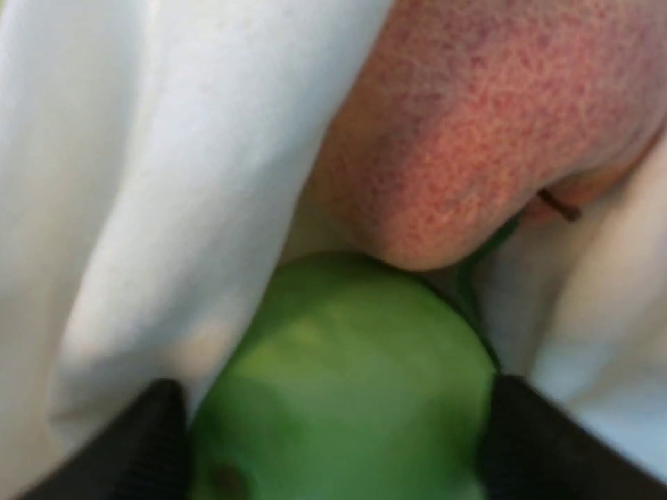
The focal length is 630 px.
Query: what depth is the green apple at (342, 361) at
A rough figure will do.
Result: That's 106 mm.
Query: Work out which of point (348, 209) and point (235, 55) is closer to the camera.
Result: Point (235, 55).
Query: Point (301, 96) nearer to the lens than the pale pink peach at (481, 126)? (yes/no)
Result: Yes.
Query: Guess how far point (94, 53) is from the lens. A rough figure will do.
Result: Point (94, 53) sits about 92 mm away.
